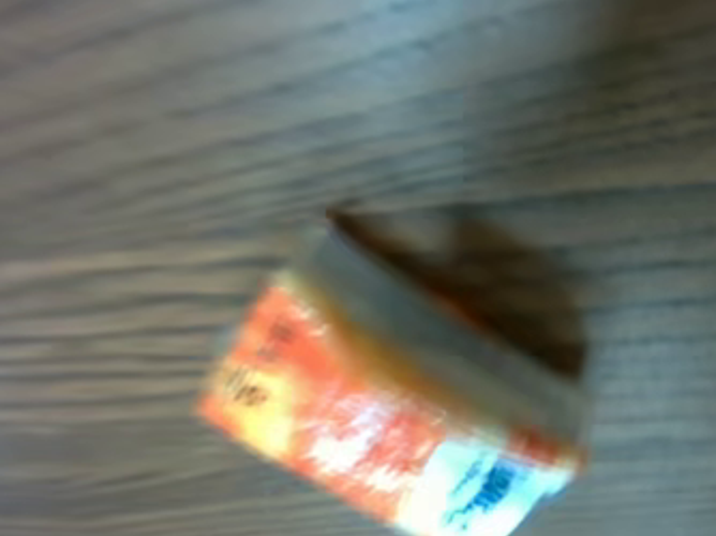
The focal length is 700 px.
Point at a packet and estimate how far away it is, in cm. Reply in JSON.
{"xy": [369, 393], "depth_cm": 13.9}
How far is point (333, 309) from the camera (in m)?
0.14
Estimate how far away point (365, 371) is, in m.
0.14
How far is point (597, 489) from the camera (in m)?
0.19
